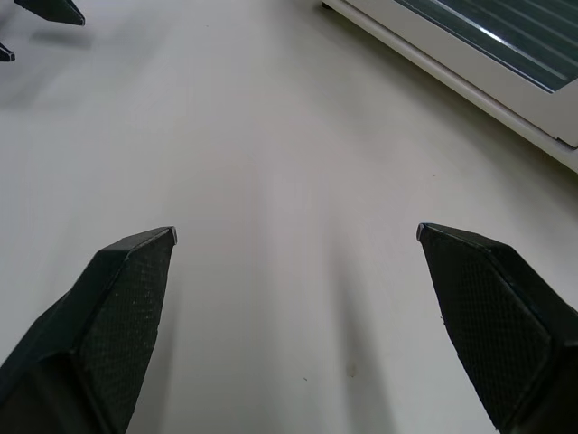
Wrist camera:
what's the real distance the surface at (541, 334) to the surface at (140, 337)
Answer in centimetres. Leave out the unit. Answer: 7.5
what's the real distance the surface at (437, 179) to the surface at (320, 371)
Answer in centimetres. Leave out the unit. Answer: 12.5
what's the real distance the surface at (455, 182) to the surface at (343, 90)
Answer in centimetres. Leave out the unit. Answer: 9.8
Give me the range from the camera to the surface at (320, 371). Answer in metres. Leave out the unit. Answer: 0.141
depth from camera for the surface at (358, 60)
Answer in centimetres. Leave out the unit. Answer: 26.5
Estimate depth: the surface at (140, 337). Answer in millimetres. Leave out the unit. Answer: 76
